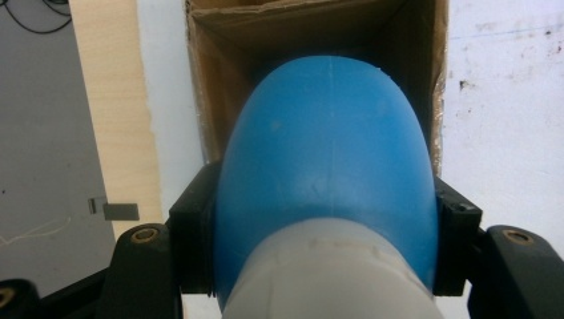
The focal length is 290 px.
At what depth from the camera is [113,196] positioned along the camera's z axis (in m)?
0.346

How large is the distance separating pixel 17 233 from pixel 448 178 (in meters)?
1.537

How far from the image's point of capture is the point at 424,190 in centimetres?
7.5

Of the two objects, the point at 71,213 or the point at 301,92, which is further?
the point at 71,213

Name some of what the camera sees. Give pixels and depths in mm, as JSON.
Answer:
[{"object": "bottle", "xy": [326, 165], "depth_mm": 68}]

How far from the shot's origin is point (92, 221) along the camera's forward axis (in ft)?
3.592

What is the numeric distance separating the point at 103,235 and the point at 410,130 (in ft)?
4.221

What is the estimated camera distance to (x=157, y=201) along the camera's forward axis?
1.107ft

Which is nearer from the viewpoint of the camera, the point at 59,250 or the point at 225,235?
the point at 225,235

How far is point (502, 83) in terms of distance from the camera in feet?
0.829

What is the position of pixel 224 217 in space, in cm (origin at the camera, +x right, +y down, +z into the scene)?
(-1.5, 1.5, 7.4)

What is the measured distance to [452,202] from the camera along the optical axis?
7.8cm

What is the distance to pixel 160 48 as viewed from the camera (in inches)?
11.59

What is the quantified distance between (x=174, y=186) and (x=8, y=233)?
132.6 centimetres

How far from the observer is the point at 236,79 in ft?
0.545

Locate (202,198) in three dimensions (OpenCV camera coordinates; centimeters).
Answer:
(-2.1, 1.0, 7.8)

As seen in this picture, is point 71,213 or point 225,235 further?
point 71,213

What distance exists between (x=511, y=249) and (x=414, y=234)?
20mm
